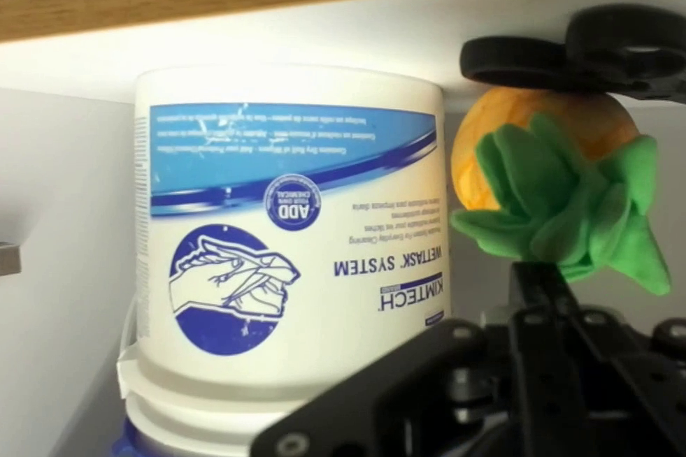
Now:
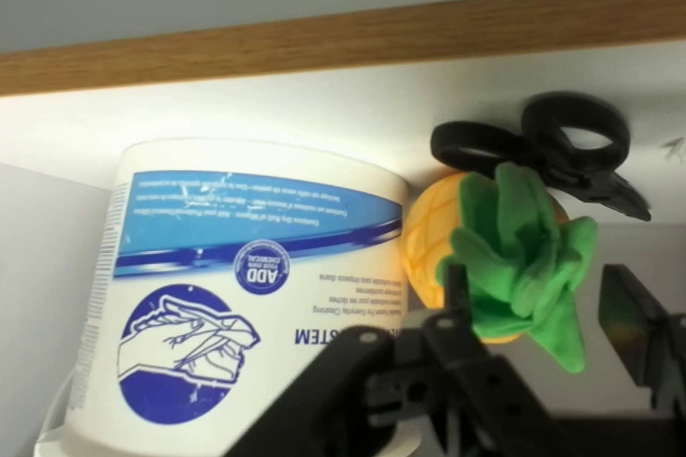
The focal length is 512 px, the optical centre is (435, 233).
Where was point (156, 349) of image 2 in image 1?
[203, 287]
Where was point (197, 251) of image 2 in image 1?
[226, 190]
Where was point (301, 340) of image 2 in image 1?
[340, 272]
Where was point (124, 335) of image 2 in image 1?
[171, 273]
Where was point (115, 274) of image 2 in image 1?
[152, 214]
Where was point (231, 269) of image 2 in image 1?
[262, 207]
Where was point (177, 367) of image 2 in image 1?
[225, 304]
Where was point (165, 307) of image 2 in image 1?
[204, 247]
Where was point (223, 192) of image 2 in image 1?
[242, 125]
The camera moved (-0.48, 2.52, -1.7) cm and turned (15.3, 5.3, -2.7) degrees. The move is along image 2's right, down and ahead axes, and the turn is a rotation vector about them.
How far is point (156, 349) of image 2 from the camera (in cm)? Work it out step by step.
Match in image 1: (203, 287)
Lens distortion: small
Corrected for the turn = (203, 287) rotated by (-15.3, -5.3, 2.7) degrees = (119, 426)
Disparity in y = 426 − 349 = 77 px
Pixels from centre = 426 − 233 = 193 px
Depth = (focal length × move down − pixels from centre × move ahead) / disparity = (512 × 2.52 − 193 × (-1.7)) / 77 = (1290.24 − (-328.1)) / 77 = 1618.34 / 77 = 21.0 cm
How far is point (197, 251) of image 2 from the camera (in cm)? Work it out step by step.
Match in image 1: (226, 190)
Lens distortion: small
Corrected for the turn = (226, 190) rotated by (-15.3, -5.3, 2.7) degrees = (165, 317)
Disparity in y = 317 − 251 = 66 px
Pixels from centre = 317 − 233 = 84 px
Depth = (focal length × move down − pixels from centre × move ahead) / disparity = (512 × 2.52 − 84 × (-1.7)) / 66 = (1290.24 − (-142.8)) / 66 = 1433.04 / 66 = 21.7 cm
